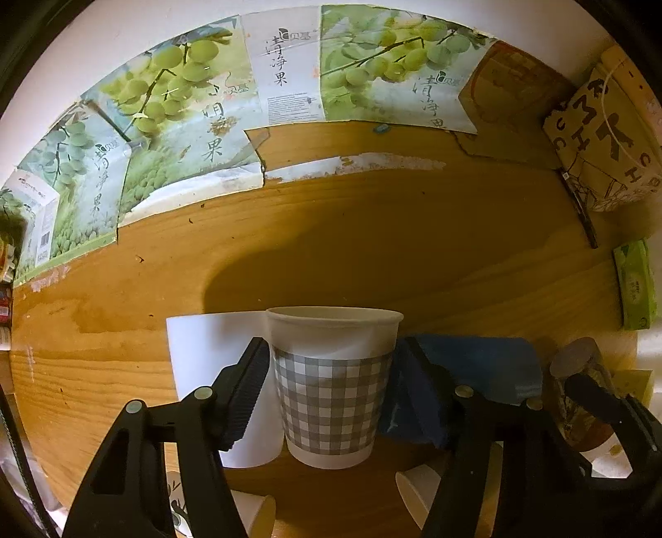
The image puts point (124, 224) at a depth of 17.2 centimeters.
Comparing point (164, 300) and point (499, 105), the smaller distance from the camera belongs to point (164, 300).
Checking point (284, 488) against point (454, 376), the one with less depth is point (454, 376).
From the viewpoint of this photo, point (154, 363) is 15.6 centimeters away.
